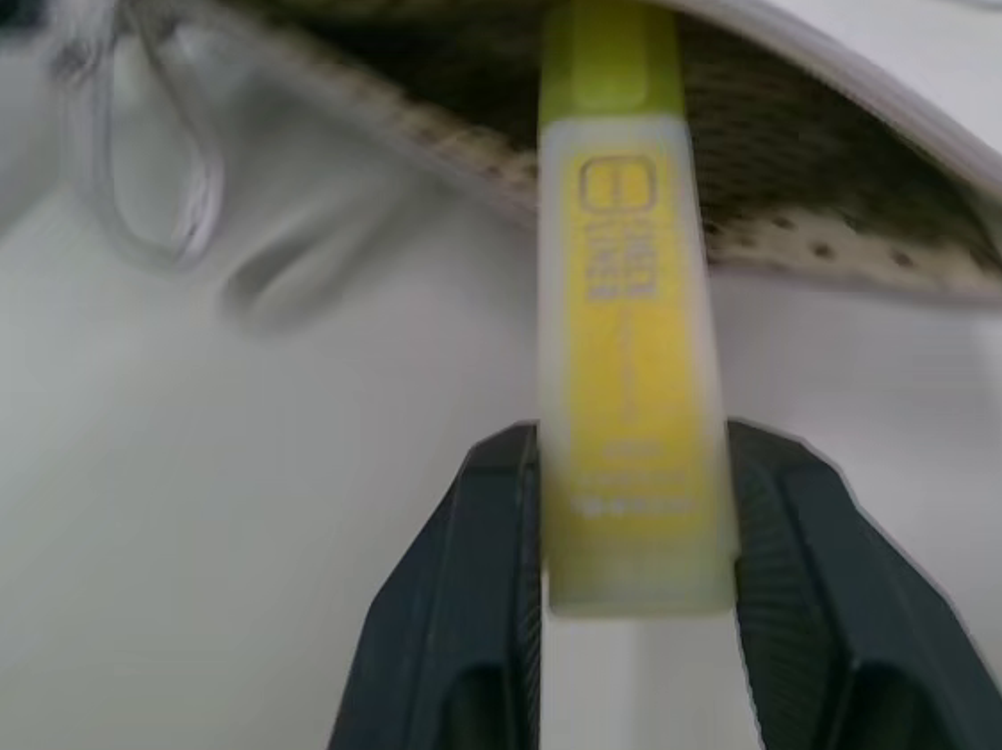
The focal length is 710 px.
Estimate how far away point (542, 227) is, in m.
0.104
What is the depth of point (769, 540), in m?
0.071
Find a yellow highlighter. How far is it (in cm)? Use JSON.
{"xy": [639, 524], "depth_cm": 8.4}
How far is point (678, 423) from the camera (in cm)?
8.8
